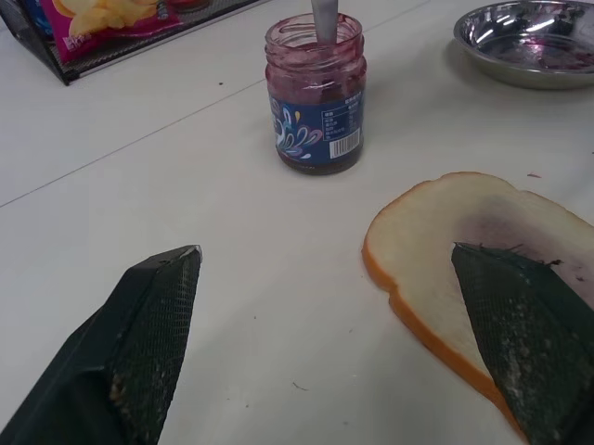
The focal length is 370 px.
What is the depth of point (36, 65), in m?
0.40
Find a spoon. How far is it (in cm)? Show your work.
Pixel: (325, 19)
Opposite edges: (314, 23), (337, 21)
Size in the image = sqrt((337 - 314)^2 + (23 - 21)^2) = 23 px
Real size: about 1.2 cm
Distance = focal length * real size / size in the image = 370 * 1.2 / 23 = 19.3 cm
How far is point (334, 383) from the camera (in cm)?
14.6
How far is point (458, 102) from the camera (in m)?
0.27
